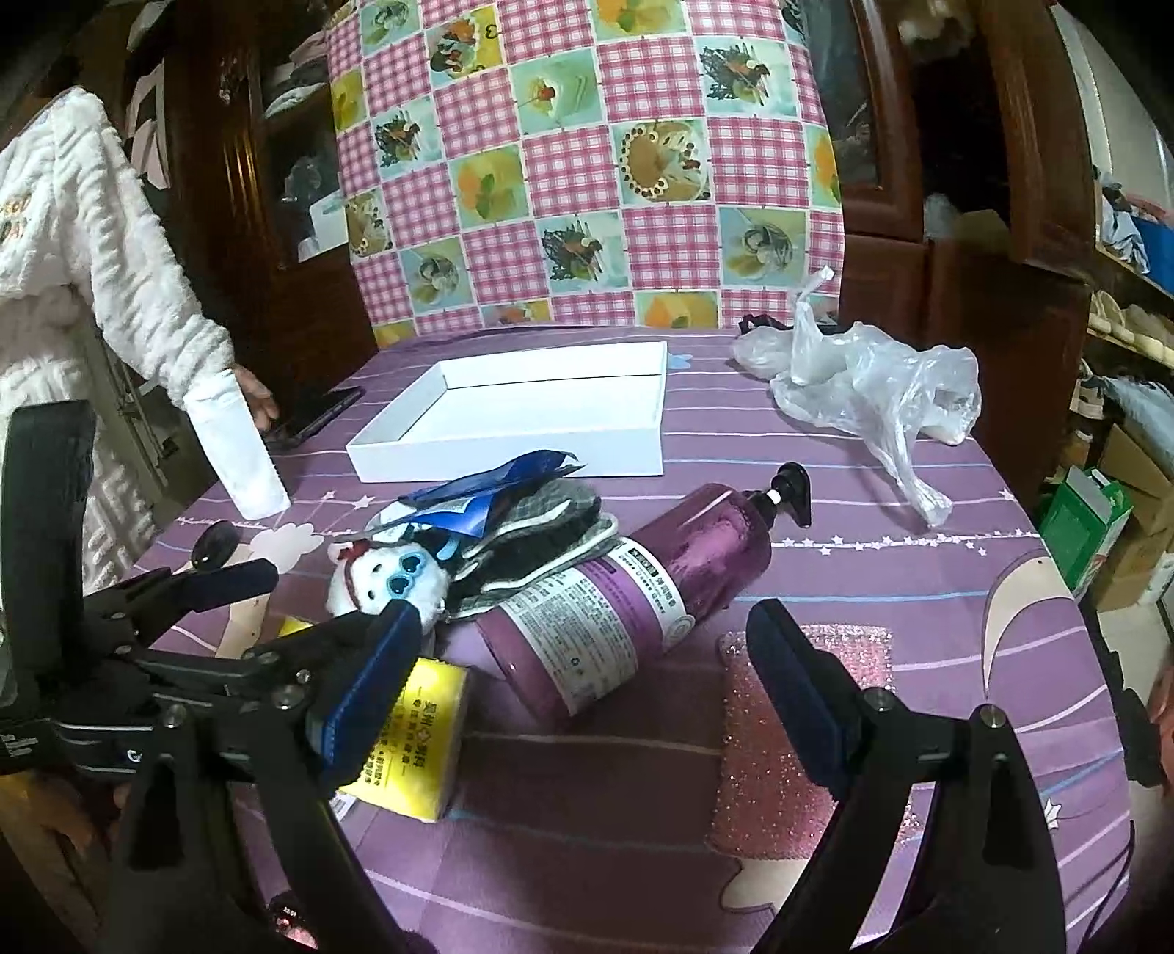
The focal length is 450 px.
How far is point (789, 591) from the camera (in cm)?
21.6
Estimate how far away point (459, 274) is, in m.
0.637
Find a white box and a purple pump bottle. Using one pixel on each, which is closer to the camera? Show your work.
White box: pixel (593, 402), depth ~ 43.1 cm
Purple pump bottle: pixel (577, 634), depth ~ 15.8 cm
Comparison: 15.8 < 43.1
Answer: purple pump bottle
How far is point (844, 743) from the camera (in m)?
0.061
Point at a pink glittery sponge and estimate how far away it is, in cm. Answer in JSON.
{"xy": [772, 813], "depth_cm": 11.7}
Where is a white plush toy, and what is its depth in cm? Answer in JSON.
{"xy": [373, 574], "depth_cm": 19.5}
